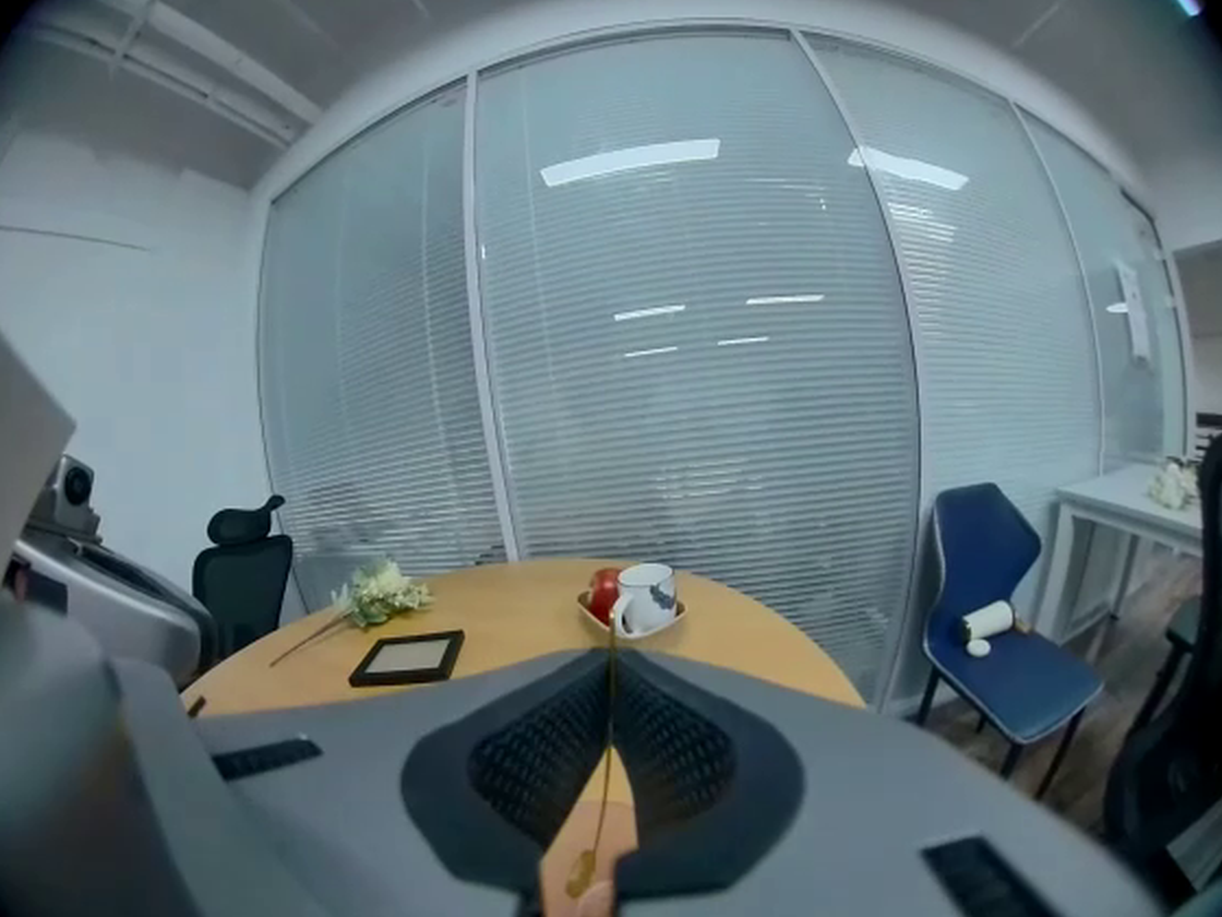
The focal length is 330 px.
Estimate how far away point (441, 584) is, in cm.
69.9
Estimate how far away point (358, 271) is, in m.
0.793
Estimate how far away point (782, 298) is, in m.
0.655
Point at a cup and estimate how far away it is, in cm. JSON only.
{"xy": [644, 605], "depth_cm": 39.6}
